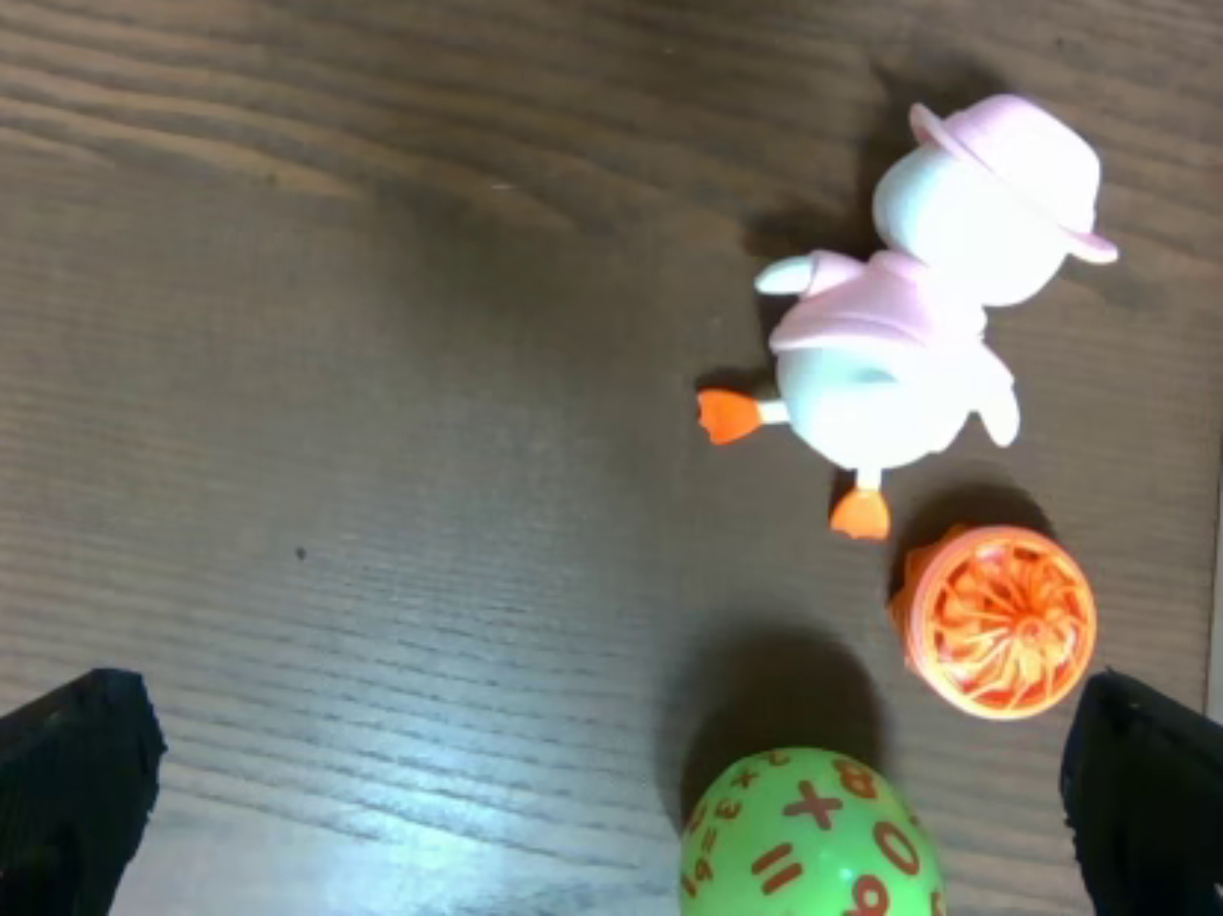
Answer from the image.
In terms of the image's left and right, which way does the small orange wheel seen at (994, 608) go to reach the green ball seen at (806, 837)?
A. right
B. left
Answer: B. left
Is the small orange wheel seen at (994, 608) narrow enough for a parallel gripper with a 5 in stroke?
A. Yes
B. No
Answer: A. Yes
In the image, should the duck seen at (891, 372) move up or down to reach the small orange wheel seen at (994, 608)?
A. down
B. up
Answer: A. down
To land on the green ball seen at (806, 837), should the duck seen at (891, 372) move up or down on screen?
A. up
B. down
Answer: B. down
